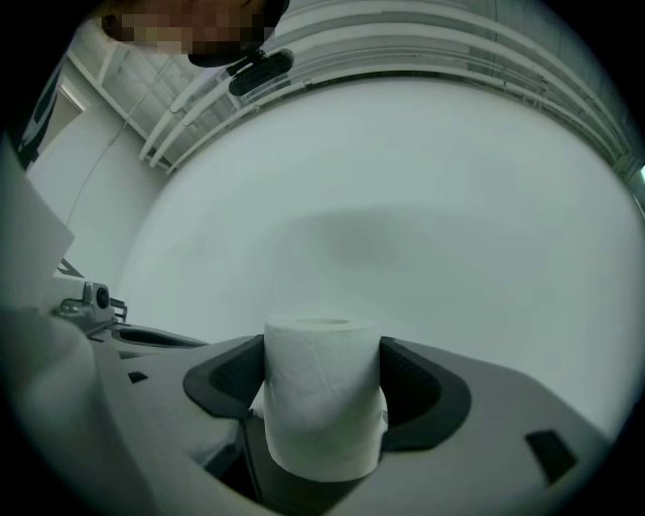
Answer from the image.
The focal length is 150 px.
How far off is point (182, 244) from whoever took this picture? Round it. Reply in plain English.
Looking through the camera, point (182, 244) is about 15 inches away.
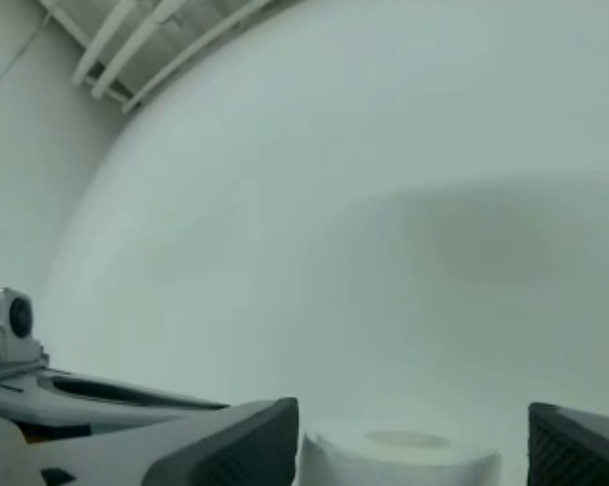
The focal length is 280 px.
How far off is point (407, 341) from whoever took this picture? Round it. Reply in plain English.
Looking through the camera, point (407, 341) is about 7 inches away.
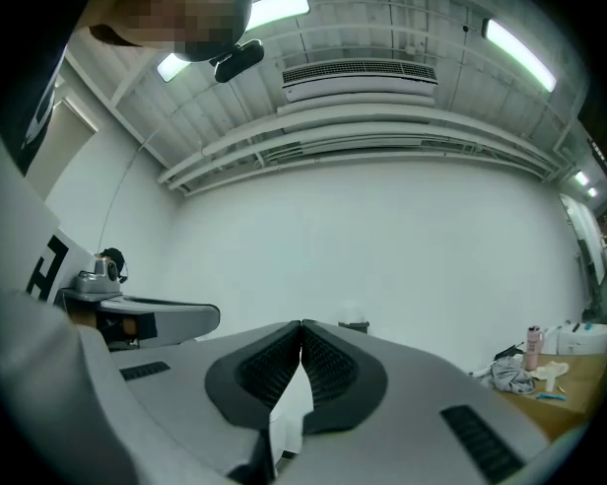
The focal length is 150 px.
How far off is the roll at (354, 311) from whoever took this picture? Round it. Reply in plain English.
Looking through the camera, the roll at (354, 311) is about 33 inches away.
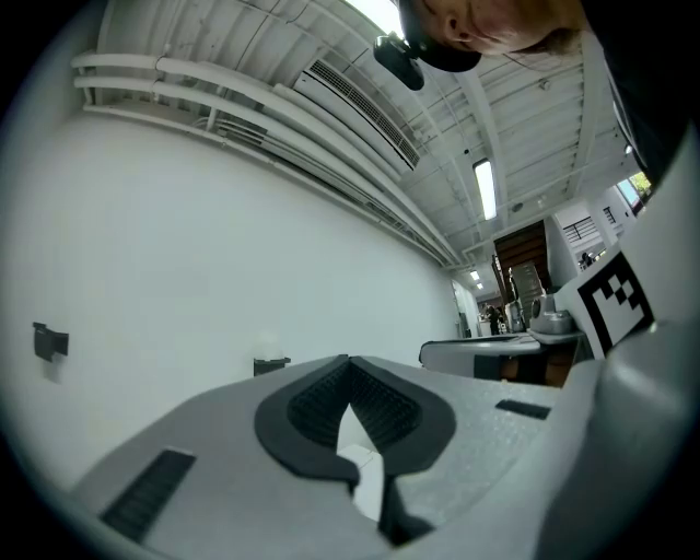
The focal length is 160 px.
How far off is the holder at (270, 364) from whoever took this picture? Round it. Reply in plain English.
Looking through the camera, the holder at (270, 364) is about 29 inches away.
